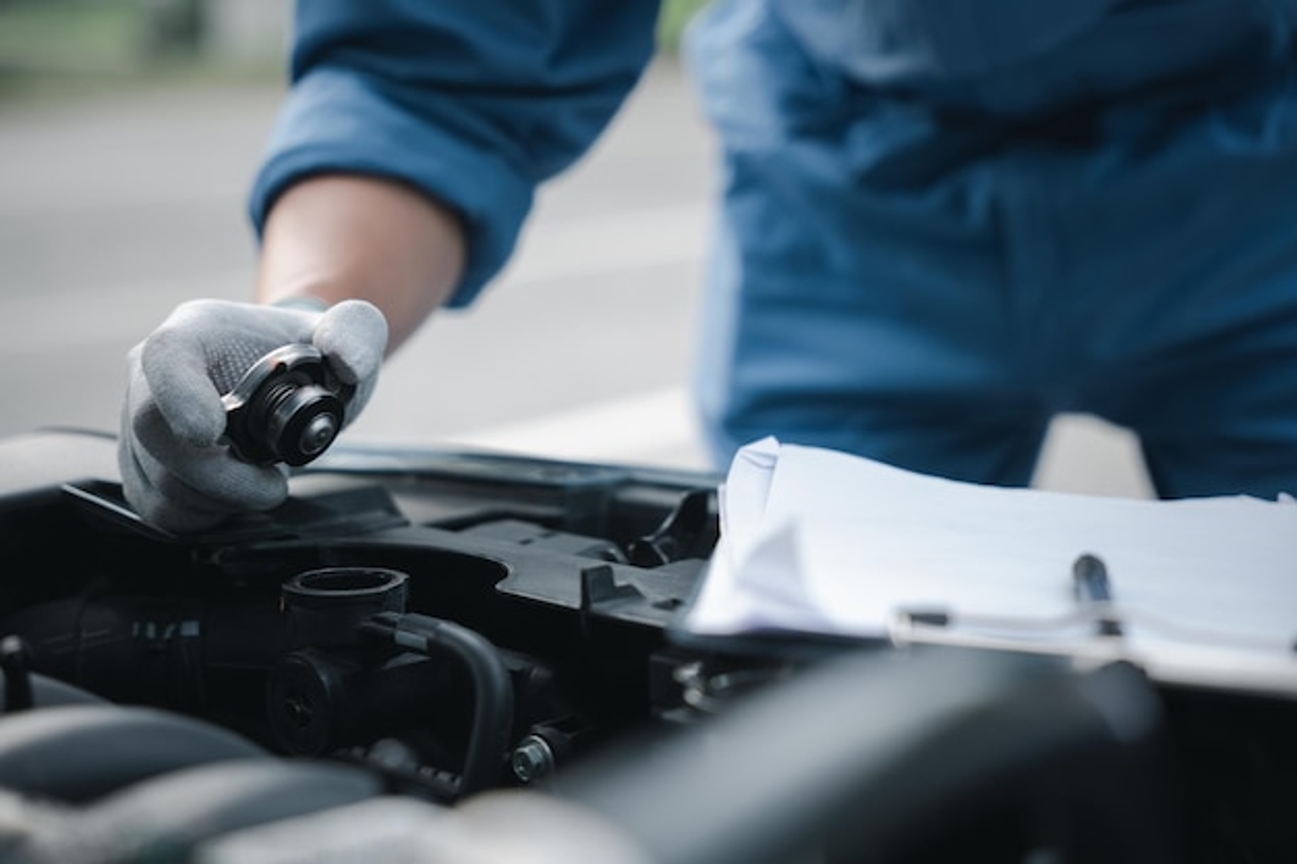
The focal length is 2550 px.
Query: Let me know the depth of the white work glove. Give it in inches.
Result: about 39 inches
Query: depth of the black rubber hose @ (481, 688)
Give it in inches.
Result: about 34 inches
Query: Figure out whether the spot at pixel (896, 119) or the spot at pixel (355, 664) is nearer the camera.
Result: the spot at pixel (355, 664)
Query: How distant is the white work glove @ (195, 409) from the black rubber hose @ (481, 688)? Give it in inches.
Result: about 8 inches
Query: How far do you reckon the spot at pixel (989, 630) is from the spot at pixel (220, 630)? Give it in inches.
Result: about 13 inches
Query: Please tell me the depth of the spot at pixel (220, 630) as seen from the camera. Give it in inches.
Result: about 39 inches
